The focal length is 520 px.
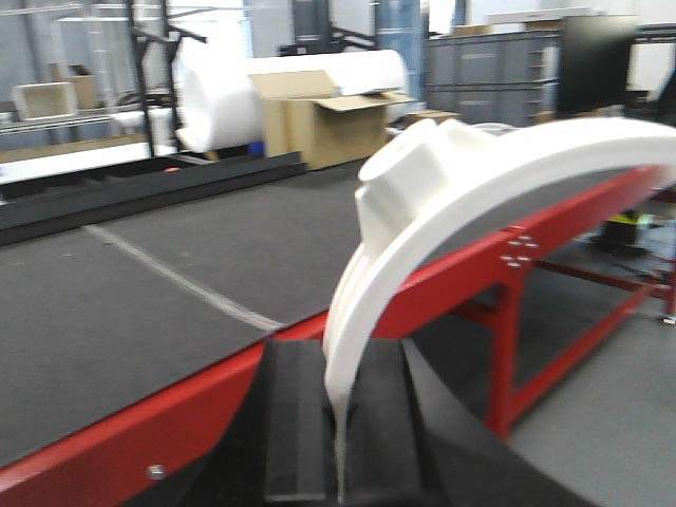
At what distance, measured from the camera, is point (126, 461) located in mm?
588

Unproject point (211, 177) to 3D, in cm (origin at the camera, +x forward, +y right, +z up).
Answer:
(148.9, -34.9, 16.6)

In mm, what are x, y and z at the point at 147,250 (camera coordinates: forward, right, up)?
(1089, -387, -30)

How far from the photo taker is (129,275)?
97.7 cm

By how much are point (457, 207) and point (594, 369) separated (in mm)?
3079

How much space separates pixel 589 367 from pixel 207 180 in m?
2.320

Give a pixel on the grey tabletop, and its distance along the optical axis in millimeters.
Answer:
(158, 286), 930 millimeters

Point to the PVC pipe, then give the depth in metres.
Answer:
(444, 200), 0.094 metres

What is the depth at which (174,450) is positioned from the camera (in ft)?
2.057

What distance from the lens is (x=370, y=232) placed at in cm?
10.8

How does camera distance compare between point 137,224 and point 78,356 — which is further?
point 137,224

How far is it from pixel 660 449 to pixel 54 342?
2.440 metres

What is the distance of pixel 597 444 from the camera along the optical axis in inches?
89.72

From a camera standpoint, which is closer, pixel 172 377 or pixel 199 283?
pixel 172 377

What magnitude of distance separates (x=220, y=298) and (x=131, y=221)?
52.7 cm

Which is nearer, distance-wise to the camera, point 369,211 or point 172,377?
point 369,211

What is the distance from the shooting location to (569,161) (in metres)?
0.090

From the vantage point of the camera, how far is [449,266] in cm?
99.1

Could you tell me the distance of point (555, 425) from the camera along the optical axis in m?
2.380
